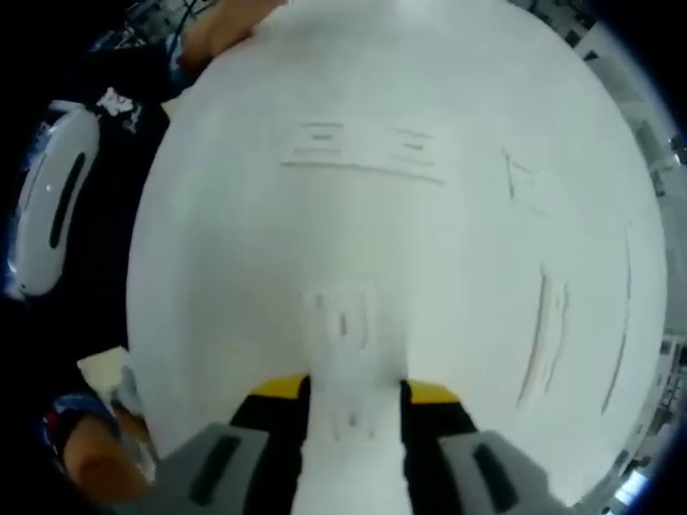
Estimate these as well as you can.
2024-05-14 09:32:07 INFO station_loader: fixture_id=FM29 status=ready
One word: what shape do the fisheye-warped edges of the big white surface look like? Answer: Oval
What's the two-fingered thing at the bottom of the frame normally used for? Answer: Gripping and picking up objects
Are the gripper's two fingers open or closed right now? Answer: They're open, with a gap between them.
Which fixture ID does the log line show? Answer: FM29
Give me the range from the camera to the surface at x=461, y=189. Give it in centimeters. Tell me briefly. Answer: That's 12.6 cm.
